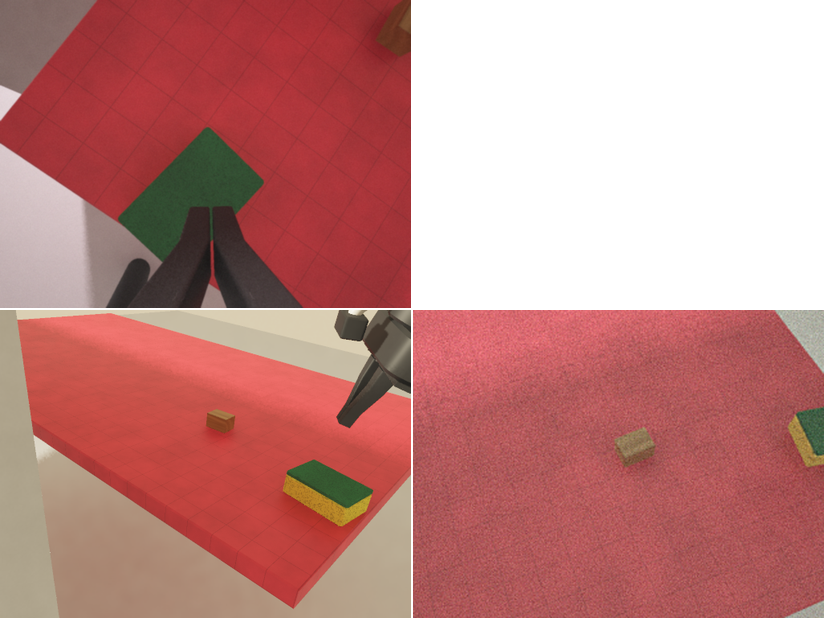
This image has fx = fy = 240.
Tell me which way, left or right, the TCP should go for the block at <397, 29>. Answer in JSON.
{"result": "right"}
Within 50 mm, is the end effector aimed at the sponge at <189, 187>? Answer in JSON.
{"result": true}
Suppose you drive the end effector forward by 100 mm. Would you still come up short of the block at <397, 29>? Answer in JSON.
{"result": true}
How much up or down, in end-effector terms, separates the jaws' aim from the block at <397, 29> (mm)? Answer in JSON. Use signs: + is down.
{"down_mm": -105}
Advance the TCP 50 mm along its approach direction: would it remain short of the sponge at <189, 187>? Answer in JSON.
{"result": true}
